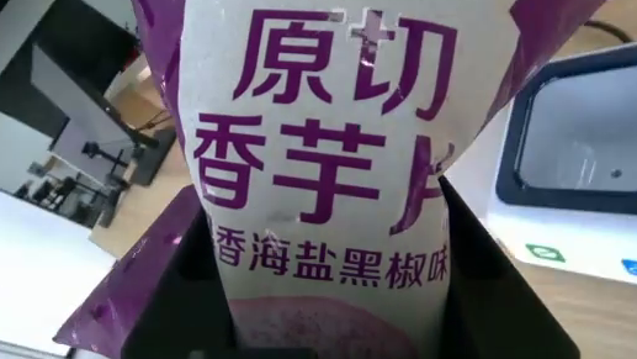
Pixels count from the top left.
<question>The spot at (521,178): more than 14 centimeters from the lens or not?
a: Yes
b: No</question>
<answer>a: Yes</answer>
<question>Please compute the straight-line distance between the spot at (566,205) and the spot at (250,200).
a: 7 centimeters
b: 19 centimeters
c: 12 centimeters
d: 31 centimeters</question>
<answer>b: 19 centimeters</answer>
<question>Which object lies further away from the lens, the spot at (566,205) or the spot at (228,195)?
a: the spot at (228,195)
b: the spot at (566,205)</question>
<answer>b: the spot at (566,205)</answer>
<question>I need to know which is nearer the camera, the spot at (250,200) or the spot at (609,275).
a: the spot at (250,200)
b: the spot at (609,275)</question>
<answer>a: the spot at (250,200)</answer>
